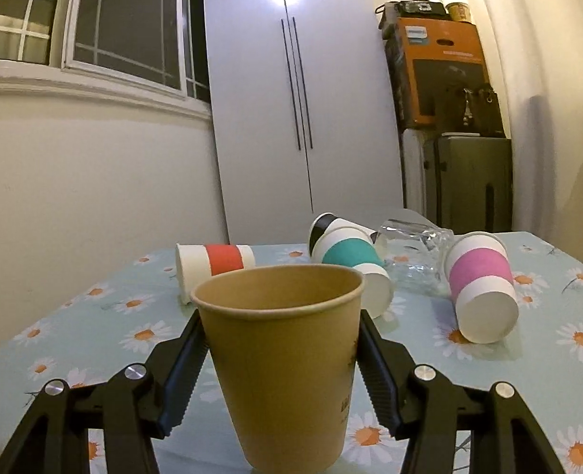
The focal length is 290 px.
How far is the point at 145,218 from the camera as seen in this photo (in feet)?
3.25

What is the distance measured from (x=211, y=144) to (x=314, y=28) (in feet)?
2.93

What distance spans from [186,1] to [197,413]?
192.2 cm

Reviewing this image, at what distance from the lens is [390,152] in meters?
1.42

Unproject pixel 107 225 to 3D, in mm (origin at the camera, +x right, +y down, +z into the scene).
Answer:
(-581, -40, 793)

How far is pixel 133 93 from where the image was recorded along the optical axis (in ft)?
2.85

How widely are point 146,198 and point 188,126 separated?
0.51 metres

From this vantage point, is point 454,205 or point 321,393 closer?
point 321,393

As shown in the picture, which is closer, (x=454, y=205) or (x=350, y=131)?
(x=454, y=205)

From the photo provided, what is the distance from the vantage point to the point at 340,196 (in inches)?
60.19

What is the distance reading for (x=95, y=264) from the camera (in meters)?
0.73

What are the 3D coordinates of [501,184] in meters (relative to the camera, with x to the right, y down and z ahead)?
(0.803, -0.205, 0.890)

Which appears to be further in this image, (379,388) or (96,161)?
(96,161)

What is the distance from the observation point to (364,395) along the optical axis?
6.67 inches

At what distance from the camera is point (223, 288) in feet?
0.41

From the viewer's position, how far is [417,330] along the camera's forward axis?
23.3cm

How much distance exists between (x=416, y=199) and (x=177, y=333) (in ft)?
4.33
